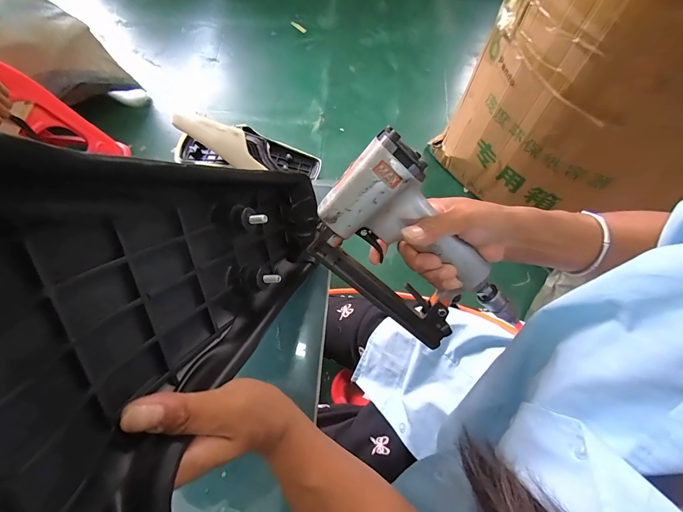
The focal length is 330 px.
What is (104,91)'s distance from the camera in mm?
1338

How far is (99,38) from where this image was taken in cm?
159.1

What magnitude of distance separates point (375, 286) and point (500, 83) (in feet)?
2.563

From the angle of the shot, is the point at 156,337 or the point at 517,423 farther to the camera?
the point at 517,423

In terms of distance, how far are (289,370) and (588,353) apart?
0.247 metres

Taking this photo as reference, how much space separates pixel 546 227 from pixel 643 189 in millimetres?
703

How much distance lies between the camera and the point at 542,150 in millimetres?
809

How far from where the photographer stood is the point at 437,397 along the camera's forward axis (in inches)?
16.84

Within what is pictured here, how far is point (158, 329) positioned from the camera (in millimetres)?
194

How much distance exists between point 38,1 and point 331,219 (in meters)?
1.716

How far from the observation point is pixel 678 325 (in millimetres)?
184

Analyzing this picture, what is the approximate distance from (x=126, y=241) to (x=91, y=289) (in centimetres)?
3.1

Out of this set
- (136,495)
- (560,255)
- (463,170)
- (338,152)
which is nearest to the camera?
(136,495)

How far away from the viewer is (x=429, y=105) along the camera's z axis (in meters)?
1.522

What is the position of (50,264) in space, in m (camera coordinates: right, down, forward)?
(-0.125, 0.004, 0.142)

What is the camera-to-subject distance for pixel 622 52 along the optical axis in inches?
21.69

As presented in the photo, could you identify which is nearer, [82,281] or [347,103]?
[82,281]

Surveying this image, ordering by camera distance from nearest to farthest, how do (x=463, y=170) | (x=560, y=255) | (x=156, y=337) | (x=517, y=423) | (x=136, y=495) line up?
(x=136, y=495), (x=156, y=337), (x=517, y=423), (x=560, y=255), (x=463, y=170)

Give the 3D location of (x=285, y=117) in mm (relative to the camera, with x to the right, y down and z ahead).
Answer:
(-236, -585, 1386)

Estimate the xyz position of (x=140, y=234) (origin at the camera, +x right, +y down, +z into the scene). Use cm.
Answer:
(-11.4, -1.2, 18.6)

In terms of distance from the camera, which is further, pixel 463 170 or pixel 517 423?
pixel 463 170

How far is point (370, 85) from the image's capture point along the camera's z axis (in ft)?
4.859

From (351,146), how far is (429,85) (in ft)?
1.574
